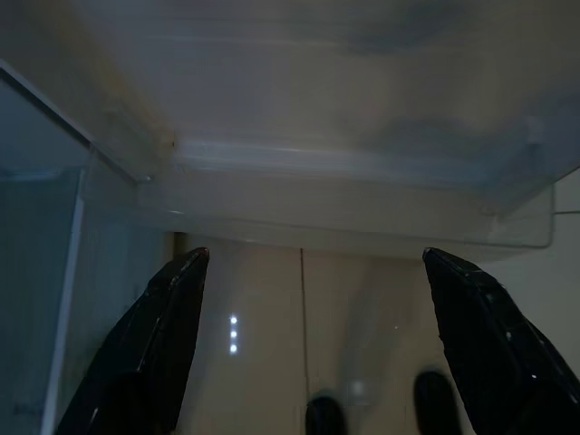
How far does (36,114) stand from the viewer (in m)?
0.349

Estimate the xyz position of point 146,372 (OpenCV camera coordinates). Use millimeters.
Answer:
(-27, 28, 66)

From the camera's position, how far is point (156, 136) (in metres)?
0.360

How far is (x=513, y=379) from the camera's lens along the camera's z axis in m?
0.068

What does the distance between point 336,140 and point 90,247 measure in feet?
1.001

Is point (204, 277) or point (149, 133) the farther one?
point (149, 133)

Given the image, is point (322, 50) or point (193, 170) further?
point (193, 170)

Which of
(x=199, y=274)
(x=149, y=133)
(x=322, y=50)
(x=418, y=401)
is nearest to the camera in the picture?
(x=199, y=274)

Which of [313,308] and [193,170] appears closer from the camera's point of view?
[193,170]

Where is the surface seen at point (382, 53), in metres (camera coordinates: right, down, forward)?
(0.068, -0.120, 0.264)

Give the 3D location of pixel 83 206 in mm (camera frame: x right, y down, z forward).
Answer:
(-237, -13, 411)

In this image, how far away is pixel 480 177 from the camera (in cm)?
38.4

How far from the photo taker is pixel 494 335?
2.87 inches

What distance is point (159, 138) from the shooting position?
0.363 metres

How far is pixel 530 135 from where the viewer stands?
0.328m

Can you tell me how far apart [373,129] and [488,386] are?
1.018 feet

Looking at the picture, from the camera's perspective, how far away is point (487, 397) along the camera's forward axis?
76 mm

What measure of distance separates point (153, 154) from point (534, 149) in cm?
36.4

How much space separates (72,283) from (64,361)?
82mm

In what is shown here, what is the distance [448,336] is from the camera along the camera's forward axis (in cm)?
9.5

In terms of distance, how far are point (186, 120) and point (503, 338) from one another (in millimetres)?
357

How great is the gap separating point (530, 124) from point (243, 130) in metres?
0.270

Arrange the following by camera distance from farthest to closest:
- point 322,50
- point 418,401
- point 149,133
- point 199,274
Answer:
point 418,401, point 149,133, point 322,50, point 199,274
